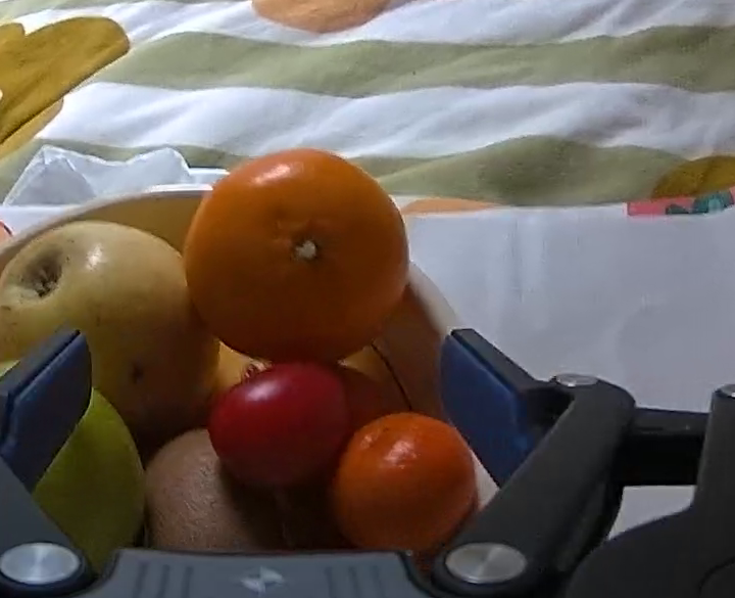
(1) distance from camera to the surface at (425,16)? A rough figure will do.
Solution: 64 centimetres
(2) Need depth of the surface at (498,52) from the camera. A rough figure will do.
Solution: 61 centimetres
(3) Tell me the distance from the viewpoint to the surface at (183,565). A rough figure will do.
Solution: 6 centimetres
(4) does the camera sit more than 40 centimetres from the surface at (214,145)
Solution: yep
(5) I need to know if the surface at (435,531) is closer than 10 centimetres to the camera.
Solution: nope
